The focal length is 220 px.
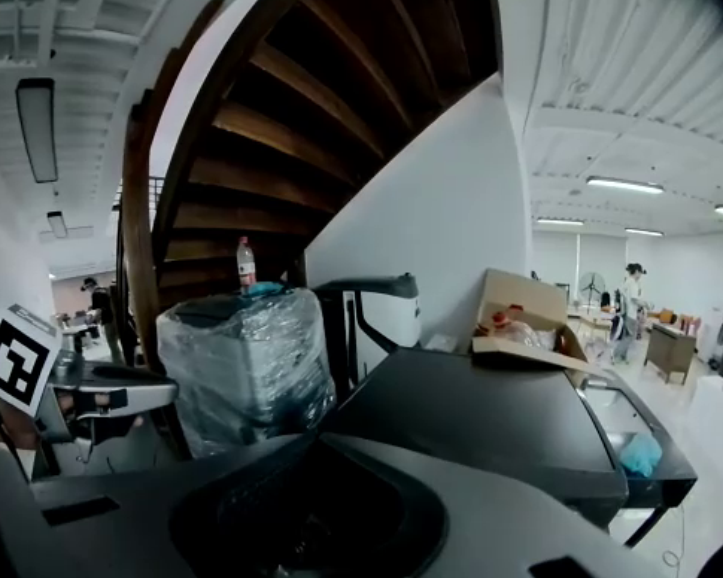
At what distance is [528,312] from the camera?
4.011 feet

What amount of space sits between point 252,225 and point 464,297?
57.60 inches

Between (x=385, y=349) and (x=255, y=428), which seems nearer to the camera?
(x=255, y=428)

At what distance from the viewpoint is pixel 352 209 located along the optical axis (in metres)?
1.735

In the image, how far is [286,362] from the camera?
678 mm

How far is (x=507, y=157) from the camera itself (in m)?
1.309

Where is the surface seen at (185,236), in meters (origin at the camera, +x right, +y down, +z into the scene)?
(-1.009, -0.348, 1.083)

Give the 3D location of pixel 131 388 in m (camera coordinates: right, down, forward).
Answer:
(-0.212, 0.087, 0.132)

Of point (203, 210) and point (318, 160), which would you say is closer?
point (203, 210)

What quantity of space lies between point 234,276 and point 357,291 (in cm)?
107.0

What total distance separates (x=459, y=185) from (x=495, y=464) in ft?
5.137

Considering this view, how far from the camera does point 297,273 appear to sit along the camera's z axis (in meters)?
2.090

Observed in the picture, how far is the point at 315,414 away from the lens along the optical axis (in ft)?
2.627

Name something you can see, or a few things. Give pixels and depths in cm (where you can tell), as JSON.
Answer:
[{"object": "machine", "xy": [491, 408], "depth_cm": 43.9}, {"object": "open door", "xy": [632, 437]}]

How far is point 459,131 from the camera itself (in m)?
1.369

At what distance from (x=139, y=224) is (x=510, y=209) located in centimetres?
221.6

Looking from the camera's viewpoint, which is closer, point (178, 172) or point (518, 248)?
point (178, 172)

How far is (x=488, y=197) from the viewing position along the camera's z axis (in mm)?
1397
